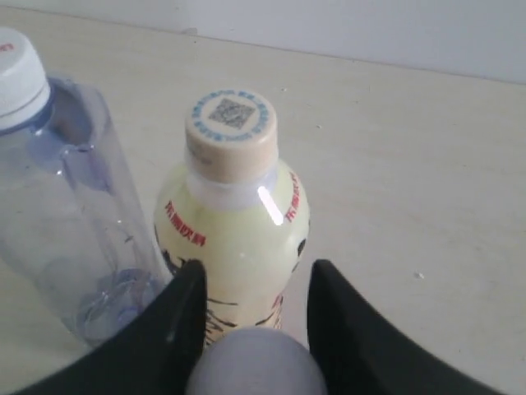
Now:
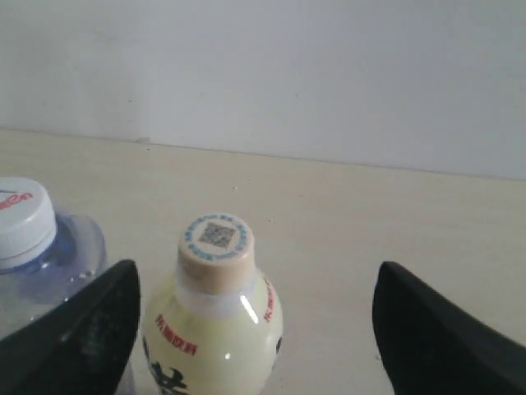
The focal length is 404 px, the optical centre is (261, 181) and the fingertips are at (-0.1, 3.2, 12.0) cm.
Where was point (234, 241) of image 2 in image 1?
[251, 122]
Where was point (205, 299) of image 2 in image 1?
[215, 187]
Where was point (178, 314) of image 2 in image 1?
[188, 203]
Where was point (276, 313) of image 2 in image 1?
[301, 213]
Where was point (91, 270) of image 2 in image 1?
[90, 144]
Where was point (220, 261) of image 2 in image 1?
[231, 143]
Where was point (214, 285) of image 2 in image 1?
[224, 171]
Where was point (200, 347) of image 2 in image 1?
[208, 239]
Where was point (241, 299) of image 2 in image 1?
[258, 192]
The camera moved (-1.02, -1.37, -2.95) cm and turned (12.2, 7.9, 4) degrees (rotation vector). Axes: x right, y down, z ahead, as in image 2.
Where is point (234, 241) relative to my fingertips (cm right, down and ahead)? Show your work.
Same point in image 1: (251, 122)
Lens distortion: small
Without the rotation = (251, 122) rotated by (-12.2, -7.9, -4) degrees = (194, 211)
Parallax in x = 194 - 234 = -40 px
Pixels from centre = 194 - 261 = -67 px
Depth = (focal length * move right - pixels from centre * move ahead) / parallax = (404 * (-1.02) - (-67) * (-2.95)) / (-40) = (-412.08 - 197.65) / (-40) = -609.73 / (-40) = 15.2 cm
Right of the camera = (x - centre x) * depth / focal length = (234 - 261) * 15.2 / 404 = -1.0 cm
Down from the camera = (y - centre y) * depth / focal length = (241 - 181) * 15.2 / 404 = 2.3 cm
Offset = (right, down, depth) - fingertips = (-1.0, 2.3, 15.2) - (-0.1, 3.2, 12.0) = (-0.9, -0.9, 3.2) cm
Would the fingertips close on that exact spot? no
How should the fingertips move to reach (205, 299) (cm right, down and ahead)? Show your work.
Same point in image 1: (215, 187)
Lens distortion: small
Without the rotation = (215, 187) rotated by (-12.2, -7.9, -4) degrees = (159, 281)
Parallax in x = 159 - 205 = -46 px
Pixels from centre = 159 - 261 = -102 px
Depth = (focal length * move right - pixels from centre * move ahead) / parallax = (404 * (-1.02) - (-102) * (-2.95)) / (-46) = (-412.08 - 300.9) / (-46) = -712.98 / (-46) = 15.5 cm
Right of the camera = (x - centre x) * depth / focal length = (205 - 261) * 15.5 / 404 = -2.1 cm
Down from the camera = (y - centre y) * depth / focal length = (299 - 181) * 15.5 / 404 = 4.5 cm
Offset = (right, down, depth) - fingertips = (-2.1, 4.5, 15.5) - (-0.1, 3.2, 12.0) = (-2.0, 1.3, 3.5) cm
Would the fingertips close on that exact spot? no
